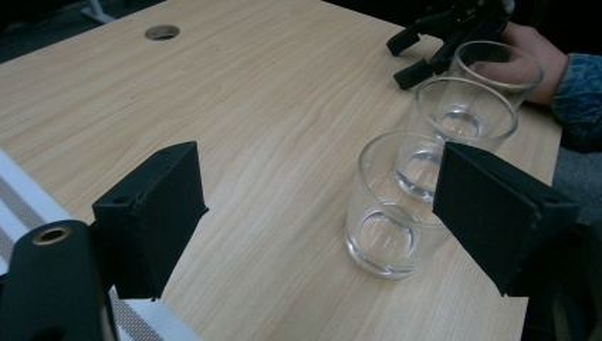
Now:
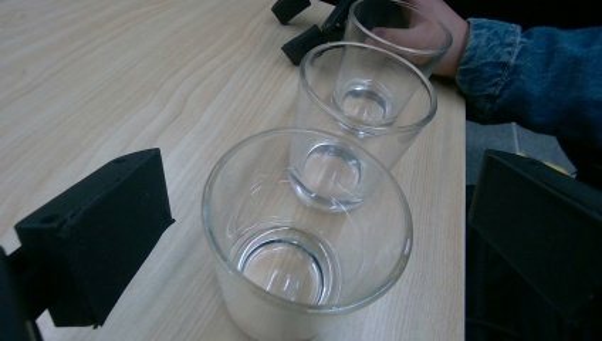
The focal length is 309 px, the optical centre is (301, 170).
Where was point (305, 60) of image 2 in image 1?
[420, 88]
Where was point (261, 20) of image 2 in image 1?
[377, 52]
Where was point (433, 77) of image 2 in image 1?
[527, 104]
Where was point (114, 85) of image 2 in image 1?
[273, 98]
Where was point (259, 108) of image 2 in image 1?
[372, 121]
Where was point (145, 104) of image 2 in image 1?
[293, 112]
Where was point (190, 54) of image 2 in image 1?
[323, 78]
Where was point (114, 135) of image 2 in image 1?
[275, 131]
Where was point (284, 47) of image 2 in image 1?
[396, 75]
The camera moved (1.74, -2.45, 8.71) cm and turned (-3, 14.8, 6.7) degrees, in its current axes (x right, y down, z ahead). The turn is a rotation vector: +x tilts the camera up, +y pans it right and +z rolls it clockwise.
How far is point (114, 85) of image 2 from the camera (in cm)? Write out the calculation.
In image 1: (273, 98)
Lens distortion: small
With the camera's turn undone = (273, 98) rotated by (3, -14.8, -6.7) degrees = (178, 84)
Shift in x = 178 - 114 = 64 px
Pixels from centre = 178 - 301 = -123 px
Depth = (focal length × move right - pixels from centre × move ahead) / shift = (309 × 1.74 - (-123) × 8.71) / 64 = (537.66 - (-1071.33)) / 64 = 1608.99 / 64 = 25.1 cm
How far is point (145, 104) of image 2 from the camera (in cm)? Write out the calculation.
In image 1: (293, 112)
Lens distortion: small
With the camera's turn undone = (293, 112) rotated by (3, -14.8, -6.7) degrees = (202, 98)
Shift in x = 202 - 145 = 57 px
Pixels from centre = 202 - 301 = -99 px
Depth = (focal length × move right - pixels from centre × move ahead) / shift = (309 × 1.74 - (-99) × 8.71) / 57 = (537.66 - (-862.29)) / 57 = 1399.95 / 57 = 24.6 cm
